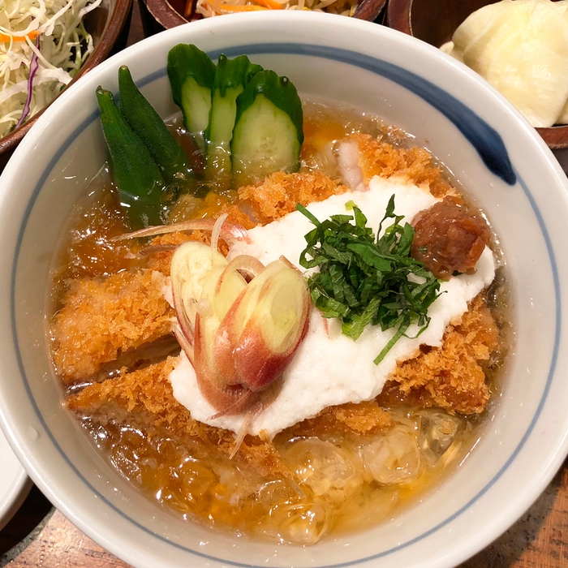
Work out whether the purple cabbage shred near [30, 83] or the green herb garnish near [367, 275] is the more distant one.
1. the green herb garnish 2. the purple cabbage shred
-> 2. the purple cabbage shred
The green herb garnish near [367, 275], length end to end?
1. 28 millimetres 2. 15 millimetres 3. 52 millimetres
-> 3. 52 millimetres
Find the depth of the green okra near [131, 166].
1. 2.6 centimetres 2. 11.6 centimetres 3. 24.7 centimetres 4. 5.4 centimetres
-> 3. 24.7 centimetres
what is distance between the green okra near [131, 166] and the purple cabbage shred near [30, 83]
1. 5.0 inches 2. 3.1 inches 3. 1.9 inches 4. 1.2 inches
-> 2. 3.1 inches
